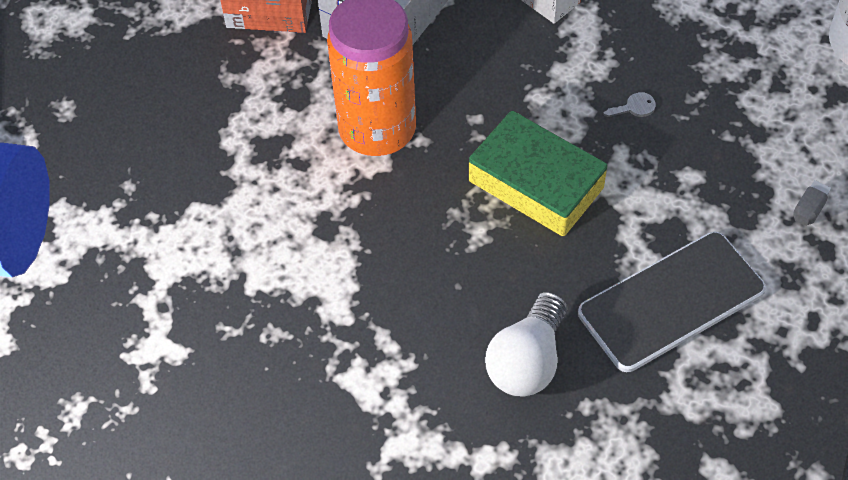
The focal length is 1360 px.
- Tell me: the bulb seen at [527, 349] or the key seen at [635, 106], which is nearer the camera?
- the bulb
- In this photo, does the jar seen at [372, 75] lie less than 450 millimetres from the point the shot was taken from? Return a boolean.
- false
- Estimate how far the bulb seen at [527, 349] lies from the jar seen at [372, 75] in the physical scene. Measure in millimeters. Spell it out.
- two hundred fifty-six millimetres
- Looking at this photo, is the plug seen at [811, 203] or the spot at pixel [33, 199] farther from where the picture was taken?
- the plug seen at [811, 203]
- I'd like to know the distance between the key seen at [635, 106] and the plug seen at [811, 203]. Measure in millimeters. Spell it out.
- one hundred seventy-nine millimetres
